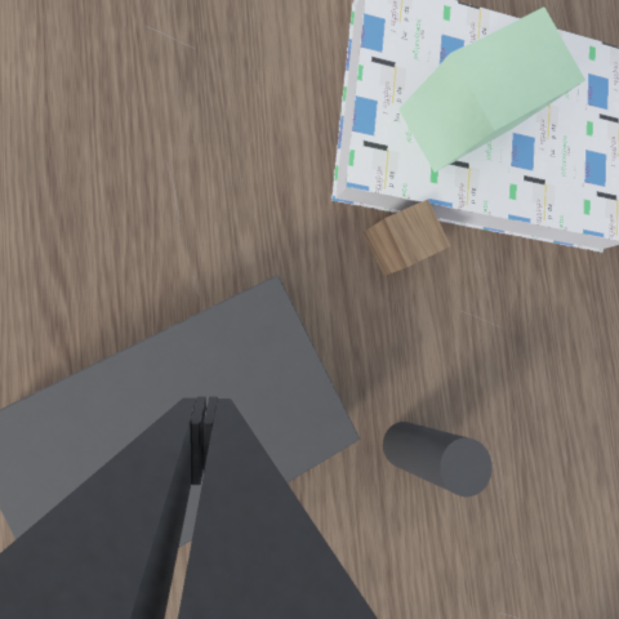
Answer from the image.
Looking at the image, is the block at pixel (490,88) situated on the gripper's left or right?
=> Confirmed: right.
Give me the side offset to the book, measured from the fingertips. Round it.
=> Roughly 0.18 m right for the book.
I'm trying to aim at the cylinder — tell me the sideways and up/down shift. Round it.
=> 0.10 m right and 0.07 m down.
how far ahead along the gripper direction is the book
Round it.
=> About 0.20 m.
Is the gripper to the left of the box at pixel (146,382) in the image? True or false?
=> False.
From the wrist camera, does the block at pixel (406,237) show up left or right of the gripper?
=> Right, as far as I can tell.
